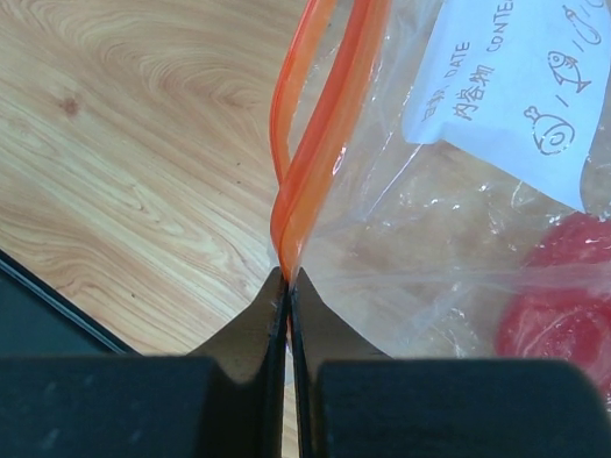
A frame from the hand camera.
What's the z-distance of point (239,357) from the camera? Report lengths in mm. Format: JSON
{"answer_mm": 78}
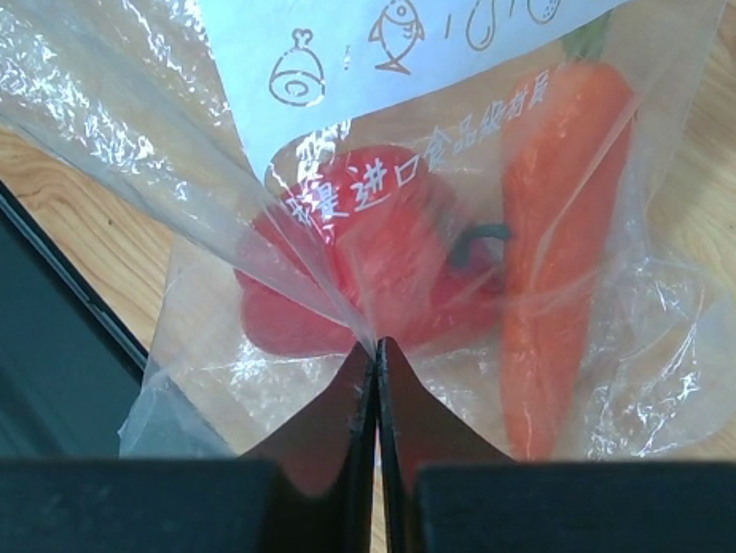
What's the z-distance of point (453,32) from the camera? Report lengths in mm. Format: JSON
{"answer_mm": 123}
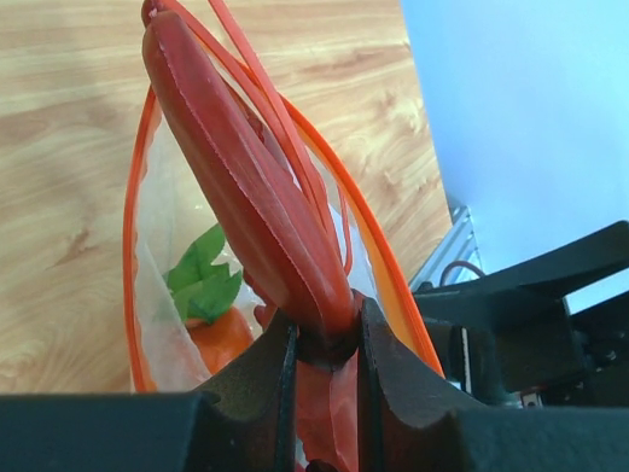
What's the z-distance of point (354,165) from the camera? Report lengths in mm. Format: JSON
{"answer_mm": 478}
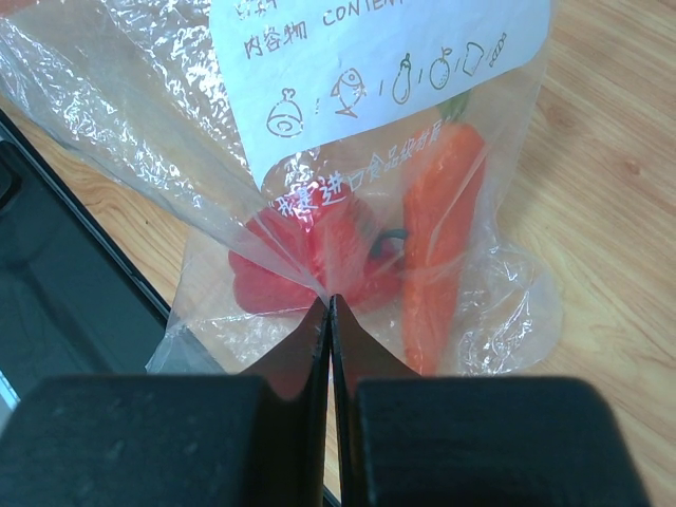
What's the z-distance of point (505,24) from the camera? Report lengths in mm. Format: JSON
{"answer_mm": 134}
